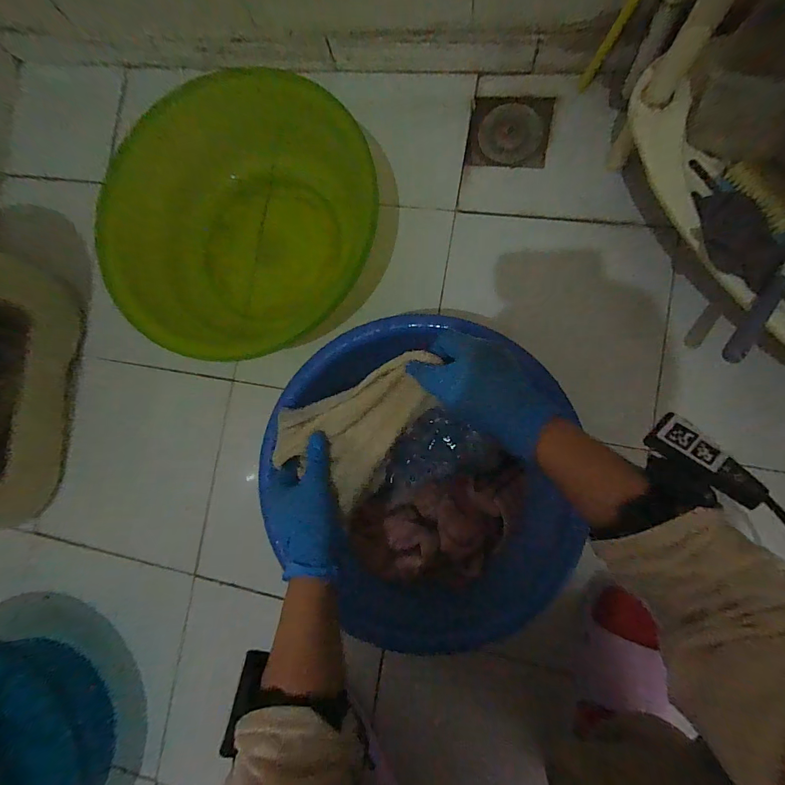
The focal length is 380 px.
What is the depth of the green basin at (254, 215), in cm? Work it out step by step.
Endpoints: (231, 68), (231, 362)
Real size ≈ 43.2 cm
Size in pixels = 362 − 68 = 294 px
Depth = focal length × real size ÷ size in pixels = 380 × 43.2 ÷ 294 = 55.8 cm
